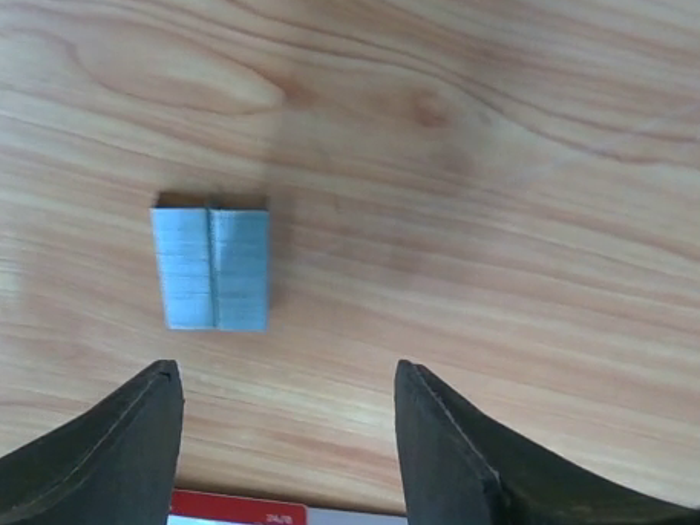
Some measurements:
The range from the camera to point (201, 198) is 15.2 centimetres.
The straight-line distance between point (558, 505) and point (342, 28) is 9.9 centimetres.
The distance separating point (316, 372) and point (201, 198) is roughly 6.3 centimetres.
